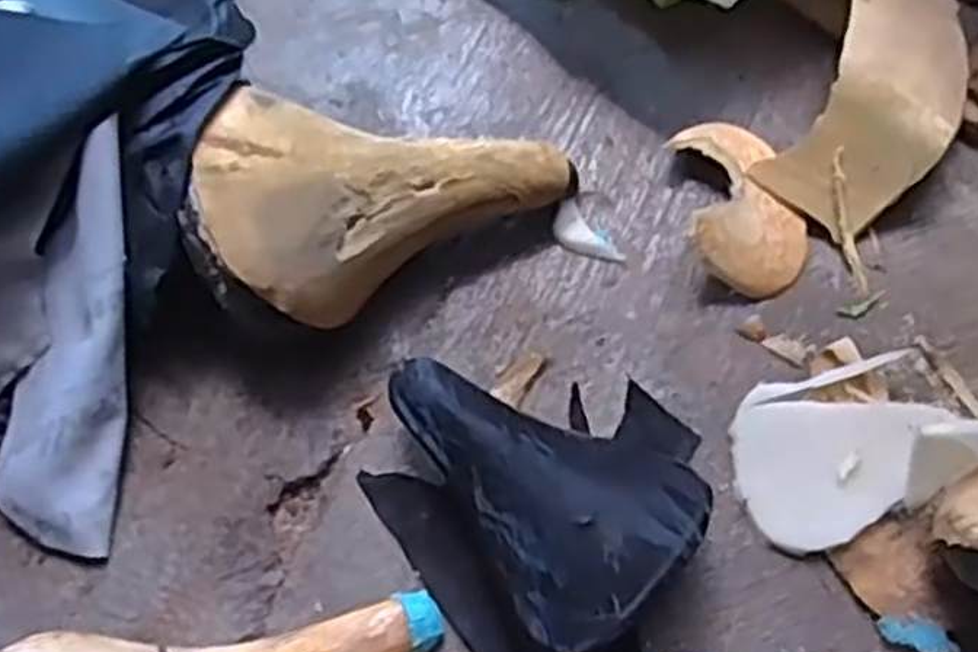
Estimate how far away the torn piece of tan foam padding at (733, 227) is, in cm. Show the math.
Endpoints: (696, 125), (774, 297)
Actual span ≈ 12.2 cm
Apparent span = √((774 - 696)² + (297 - 125)²) = 189 px
Focal length ≈ 1060 px
Distance = focal length × actual span / apparent span = 1060 × 12.2 / 189 = 68.4 cm
